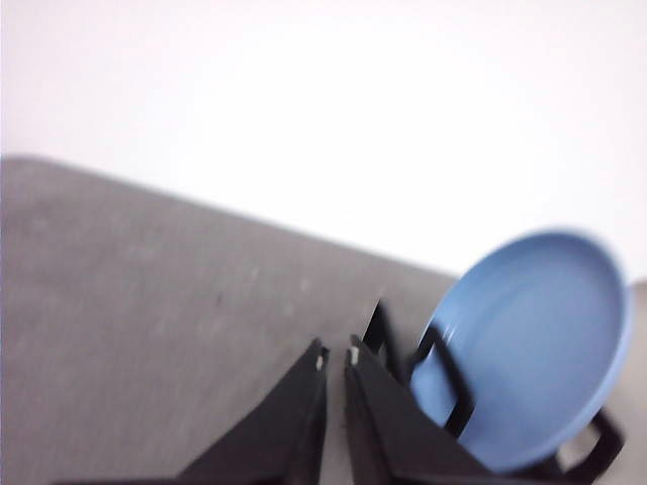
Q: Less than 42cm from the camera: is that where the point at [262, 132] is? Yes or no?
A: No
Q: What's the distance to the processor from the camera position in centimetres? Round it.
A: Processor not visible
Q: Out of the point at [2, 129] and the blue plate, which one is the farther away?
A: point at [2, 129]
Q: How far away does the point at [59, 396] sit from the point where this was shot in centimetres? Round it.
A: 30
